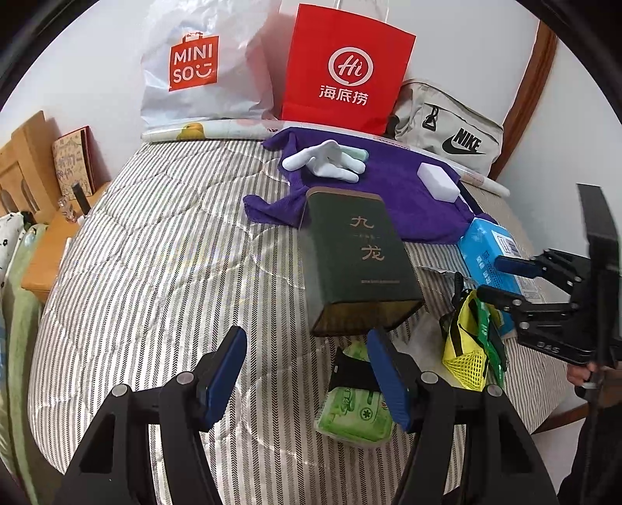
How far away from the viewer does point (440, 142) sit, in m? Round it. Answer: approx. 0.42 m
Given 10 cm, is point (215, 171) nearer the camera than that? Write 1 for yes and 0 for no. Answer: 0
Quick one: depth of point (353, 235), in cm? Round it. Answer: approx. 18 cm
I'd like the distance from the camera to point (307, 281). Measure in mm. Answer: approx. 206 mm
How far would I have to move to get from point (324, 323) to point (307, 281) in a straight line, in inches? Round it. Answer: approx. 2 in
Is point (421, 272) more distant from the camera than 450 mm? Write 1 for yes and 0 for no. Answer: 0
